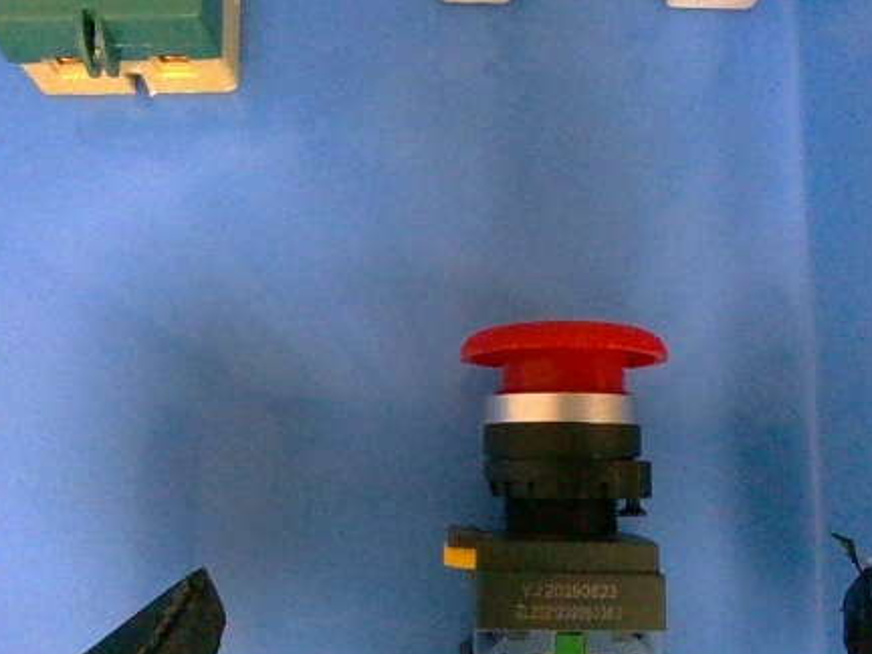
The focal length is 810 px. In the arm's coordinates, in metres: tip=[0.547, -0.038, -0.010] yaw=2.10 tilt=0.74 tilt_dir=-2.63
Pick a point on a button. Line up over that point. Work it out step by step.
Button: pixel (562, 543)
Spot straight below the gripper: (506, 584)
Gap right in the image ≈ 0.009 m
Gap up in the image ≈ 0.007 m
Image right, in the arm's axes = (cos(yaw), sin(yaw)) = (cos(2.10), sin(2.10)) = (-0.505, 0.863)
Image up, in the arm's axes = (-sin(yaw), cos(yaw)) = (-0.863, -0.505)
Move = gap right × image right + gap up × image up = 0.009 × (-0.505, 0.863) + 0.007 × (-0.863, -0.505) = (-0.011, 0.004) m
New position = tip + move = (0.547, -0.038) + (-0.011, 0.004) = (0.536, -0.034) m
Distance to move = √((-0.011)² + 0.004²) = 0.012 m
Already lined up (within 0.02 m)? 0.012 < 0.02, so yes
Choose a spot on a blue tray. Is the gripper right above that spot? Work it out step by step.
Blue tray: pixel (219, 422)
Spot straight below the gripper: (506, 584)
Gap right in the image ≈ -0.058 m
Gap up in the image ≈ 0.032 m
Image right, in the arm's axes = (cos(yaw), sin(yaw)) = (cos(2.10), sin(2.10)) = (-0.505, 0.863)
Image up, in the arm's axes = (-sin(yaw), cos(yaw)) = (-0.863, -0.505)
Move = gap right × image right + gap up × image up = -0.058 × (-0.505, 0.863) + 0.032 × (-0.863, -0.505) = (0.002, -0.066) m
New position = tip + move = (0.547, -0.038) + (0.002, -0.066) = (0.549, -0.104) m
Distance to move = √(0.002² + (-0.066)²) = 0.066 m
Lined up (within 0.02 m)? 0.066 ≥ 0.02, so no
